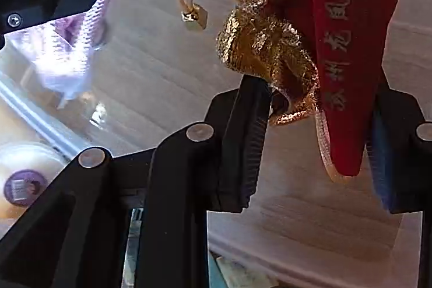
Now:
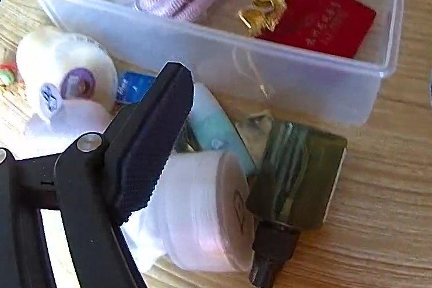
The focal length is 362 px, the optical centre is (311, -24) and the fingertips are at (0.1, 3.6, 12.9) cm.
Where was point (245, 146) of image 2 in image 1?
out of view
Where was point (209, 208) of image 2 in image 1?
out of view
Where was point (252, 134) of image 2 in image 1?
[238, 277]
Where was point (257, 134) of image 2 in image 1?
[245, 278]
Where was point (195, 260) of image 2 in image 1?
out of view
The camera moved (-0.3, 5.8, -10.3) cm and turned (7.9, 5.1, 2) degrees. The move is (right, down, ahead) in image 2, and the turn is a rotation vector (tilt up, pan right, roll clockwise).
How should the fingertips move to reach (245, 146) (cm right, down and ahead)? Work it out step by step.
In image 1: out of view, so can't triangulate
Depth: about 19.5 cm
Right of the camera: about -3.9 cm
Down from the camera: about 10.1 cm
Offset = (right, down, depth) - fingertips = (-3.9, 10.1, 19.5) - (0.1, 3.6, 12.9) = (-4.0, 6.5, 6.6) cm
Between the fingers? no
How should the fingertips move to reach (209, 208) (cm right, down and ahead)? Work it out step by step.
In image 1: out of view, so can't triangulate
Depth: about 12.0 cm
Right of the camera: about -4.1 cm
Down from the camera: about 9.4 cm
Offset = (right, down, depth) - fingertips = (-4.1, 9.4, 12.0) - (0.1, 3.6, 12.9) = (-4.2, 5.8, -0.9) cm
Between the fingers? no
